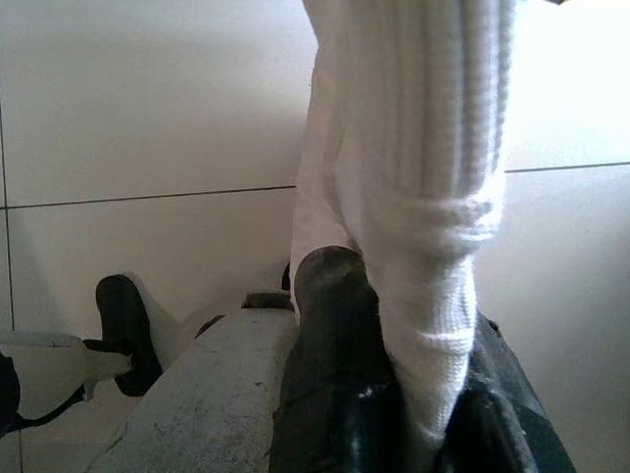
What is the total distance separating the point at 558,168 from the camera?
24.59 inches

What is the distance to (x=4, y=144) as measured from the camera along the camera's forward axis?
58.1 centimetres

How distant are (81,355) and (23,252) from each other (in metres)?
0.246

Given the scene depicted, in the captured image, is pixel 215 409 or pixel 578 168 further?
pixel 578 168

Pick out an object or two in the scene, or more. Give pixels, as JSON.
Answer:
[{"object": "white ribbed knit garment", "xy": [417, 195]}]

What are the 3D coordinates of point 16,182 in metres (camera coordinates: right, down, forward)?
(-0.427, -0.078, 0.584)

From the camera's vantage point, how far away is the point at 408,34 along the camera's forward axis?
0.053m

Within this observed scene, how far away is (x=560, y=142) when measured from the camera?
61.6 centimetres

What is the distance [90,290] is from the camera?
61.4cm

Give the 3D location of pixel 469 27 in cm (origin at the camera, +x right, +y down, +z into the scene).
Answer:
(1.9, -2.6, 5.1)

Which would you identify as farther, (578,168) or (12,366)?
(578,168)

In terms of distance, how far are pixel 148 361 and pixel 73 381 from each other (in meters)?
0.180

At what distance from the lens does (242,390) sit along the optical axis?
127mm

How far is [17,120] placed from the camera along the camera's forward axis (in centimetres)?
57.2

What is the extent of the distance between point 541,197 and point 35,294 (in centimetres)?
77.6

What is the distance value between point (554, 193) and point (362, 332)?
26.58 inches

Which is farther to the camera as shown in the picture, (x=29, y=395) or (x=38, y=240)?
(x=38, y=240)

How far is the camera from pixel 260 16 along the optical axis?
0.553 metres
